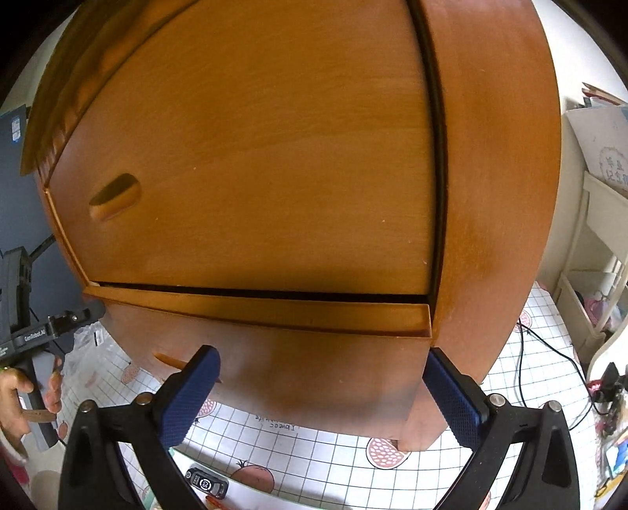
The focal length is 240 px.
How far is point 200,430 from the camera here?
314 millimetres

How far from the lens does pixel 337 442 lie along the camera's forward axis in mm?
288

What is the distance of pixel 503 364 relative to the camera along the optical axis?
12.06 inches

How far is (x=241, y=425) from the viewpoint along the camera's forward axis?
318 mm

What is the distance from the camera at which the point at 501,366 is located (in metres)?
0.305

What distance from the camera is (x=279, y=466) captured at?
264 millimetres

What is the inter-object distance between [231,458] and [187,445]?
9.0 cm

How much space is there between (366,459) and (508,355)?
0.982 ft

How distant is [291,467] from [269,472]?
34 millimetres

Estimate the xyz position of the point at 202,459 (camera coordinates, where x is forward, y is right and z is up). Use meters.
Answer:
(0.270, -0.185, -0.301)

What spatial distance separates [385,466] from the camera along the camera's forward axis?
0.795ft

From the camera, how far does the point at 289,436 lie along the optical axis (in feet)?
0.994

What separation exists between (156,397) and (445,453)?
35.8 cm

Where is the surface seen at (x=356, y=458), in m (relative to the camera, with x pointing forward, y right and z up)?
(0.263, 0.055, -0.261)
